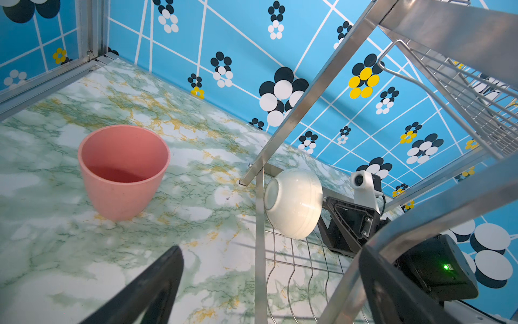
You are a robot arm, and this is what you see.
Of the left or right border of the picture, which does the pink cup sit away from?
Right.

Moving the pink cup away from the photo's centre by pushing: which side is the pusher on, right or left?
Right.

